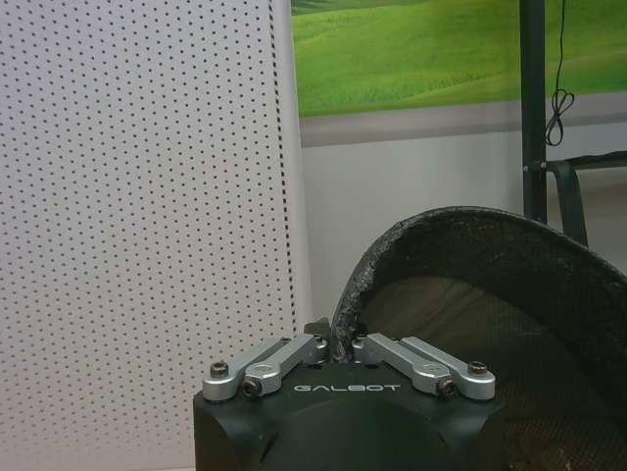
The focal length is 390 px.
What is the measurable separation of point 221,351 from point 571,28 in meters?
1.241

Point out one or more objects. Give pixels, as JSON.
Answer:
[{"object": "bin", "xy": [480, 286]}]

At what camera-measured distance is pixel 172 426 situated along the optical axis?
0.638m

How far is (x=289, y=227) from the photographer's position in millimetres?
610

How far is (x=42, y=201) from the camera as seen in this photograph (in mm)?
598

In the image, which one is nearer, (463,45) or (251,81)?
(251,81)

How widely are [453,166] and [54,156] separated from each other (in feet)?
3.142

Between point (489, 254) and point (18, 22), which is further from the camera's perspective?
point (18, 22)

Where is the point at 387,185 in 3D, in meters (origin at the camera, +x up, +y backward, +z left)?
(0.161, -1.118, -0.216)

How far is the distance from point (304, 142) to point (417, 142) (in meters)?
0.326

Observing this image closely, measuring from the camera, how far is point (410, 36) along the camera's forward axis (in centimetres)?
107.3

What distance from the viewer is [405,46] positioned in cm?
107.6

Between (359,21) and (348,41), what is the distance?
63 millimetres

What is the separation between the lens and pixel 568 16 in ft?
3.476

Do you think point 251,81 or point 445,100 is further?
point 445,100

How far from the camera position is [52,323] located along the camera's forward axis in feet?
2.027

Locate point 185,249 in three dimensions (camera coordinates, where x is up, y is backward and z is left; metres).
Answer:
(-0.013, -0.605, 0.199)

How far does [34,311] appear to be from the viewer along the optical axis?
61.6 cm
